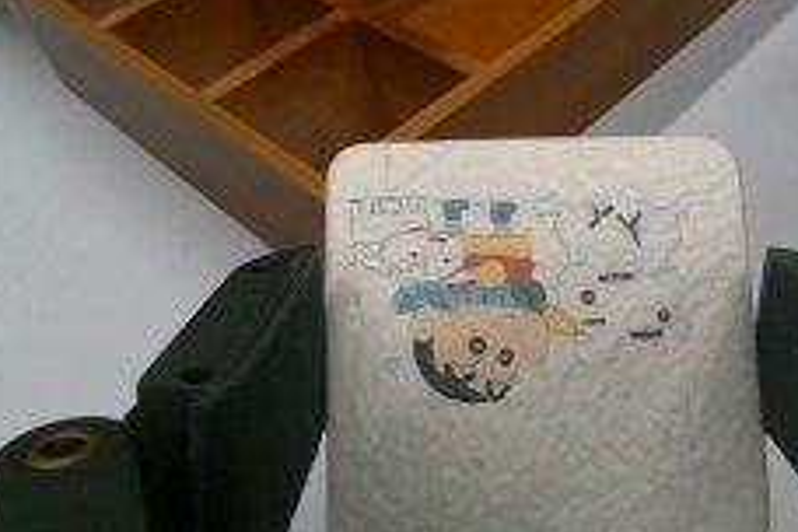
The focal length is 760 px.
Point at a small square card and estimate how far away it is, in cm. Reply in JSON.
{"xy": [547, 418], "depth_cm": 9.2}
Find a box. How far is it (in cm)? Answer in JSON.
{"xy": [439, 8], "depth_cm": 33.6}
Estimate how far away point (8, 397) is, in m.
0.226
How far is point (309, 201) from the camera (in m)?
0.204
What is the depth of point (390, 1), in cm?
33.7
